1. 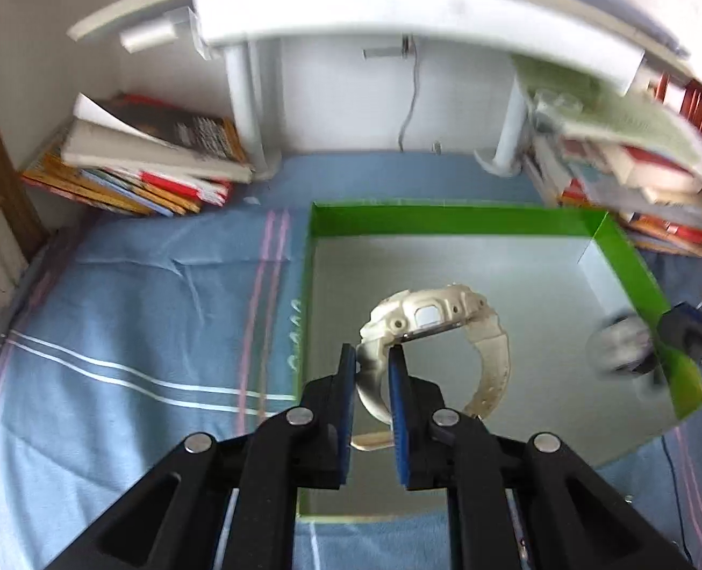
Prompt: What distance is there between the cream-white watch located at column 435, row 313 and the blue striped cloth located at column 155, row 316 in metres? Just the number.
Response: 0.252

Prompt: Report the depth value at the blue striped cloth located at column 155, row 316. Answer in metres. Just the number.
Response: 0.257

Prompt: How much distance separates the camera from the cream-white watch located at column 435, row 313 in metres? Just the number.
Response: 0.109

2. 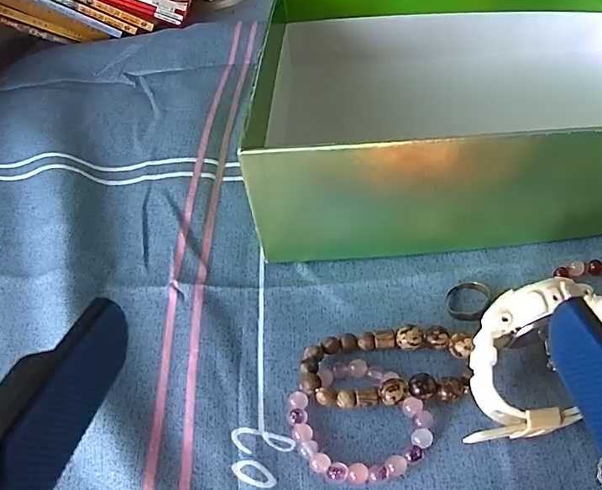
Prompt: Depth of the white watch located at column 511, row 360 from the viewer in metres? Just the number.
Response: 0.207

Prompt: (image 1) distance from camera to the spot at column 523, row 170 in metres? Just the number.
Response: 0.413

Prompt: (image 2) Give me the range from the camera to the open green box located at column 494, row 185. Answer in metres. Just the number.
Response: 0.212

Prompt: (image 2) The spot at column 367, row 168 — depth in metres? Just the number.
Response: 0.208

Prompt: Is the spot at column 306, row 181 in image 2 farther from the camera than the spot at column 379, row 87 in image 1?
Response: No

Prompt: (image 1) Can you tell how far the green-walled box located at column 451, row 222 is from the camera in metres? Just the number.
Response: 0.245

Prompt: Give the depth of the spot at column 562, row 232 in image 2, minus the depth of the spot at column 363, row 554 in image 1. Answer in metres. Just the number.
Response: 0.087

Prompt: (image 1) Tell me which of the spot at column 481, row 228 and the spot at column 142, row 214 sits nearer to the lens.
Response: spot at column 481, row 228

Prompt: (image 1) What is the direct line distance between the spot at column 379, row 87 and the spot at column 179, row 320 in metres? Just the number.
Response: 0.370

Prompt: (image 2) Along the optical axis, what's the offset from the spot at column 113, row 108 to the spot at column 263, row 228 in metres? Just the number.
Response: -0.146

